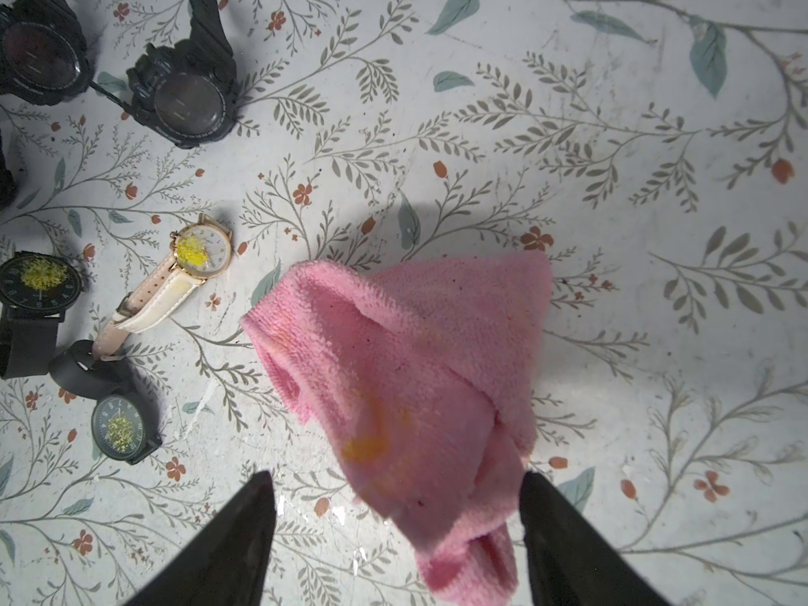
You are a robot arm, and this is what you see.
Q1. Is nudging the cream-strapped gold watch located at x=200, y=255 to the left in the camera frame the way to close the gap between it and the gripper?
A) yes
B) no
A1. B) no

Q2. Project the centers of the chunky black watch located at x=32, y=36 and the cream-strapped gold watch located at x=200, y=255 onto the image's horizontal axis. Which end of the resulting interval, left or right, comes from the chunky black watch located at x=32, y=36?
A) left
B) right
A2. A) left

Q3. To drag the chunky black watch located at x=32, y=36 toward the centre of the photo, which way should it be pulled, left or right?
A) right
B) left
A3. A) right

